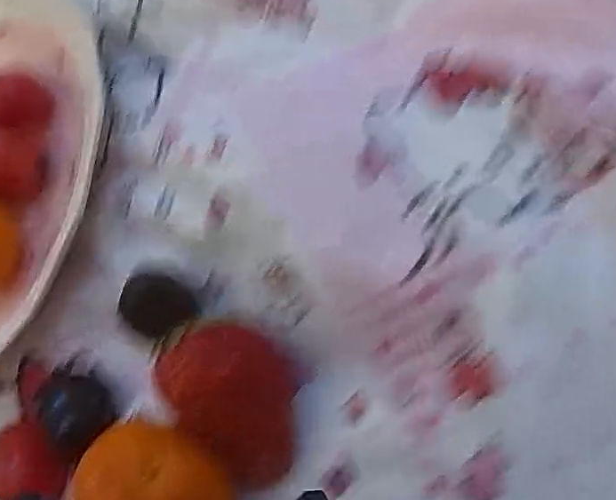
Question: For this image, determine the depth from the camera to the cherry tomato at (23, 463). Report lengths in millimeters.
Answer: 146 millimeters

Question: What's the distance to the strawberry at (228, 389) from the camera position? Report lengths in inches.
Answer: 5.0 inches

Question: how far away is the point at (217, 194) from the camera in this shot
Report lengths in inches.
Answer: 6.1 inches

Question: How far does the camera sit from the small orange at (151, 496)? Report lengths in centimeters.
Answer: 11.7 centimeters

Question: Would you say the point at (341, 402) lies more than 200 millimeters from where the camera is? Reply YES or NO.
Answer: NO

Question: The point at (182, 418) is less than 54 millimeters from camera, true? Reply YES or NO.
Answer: NO

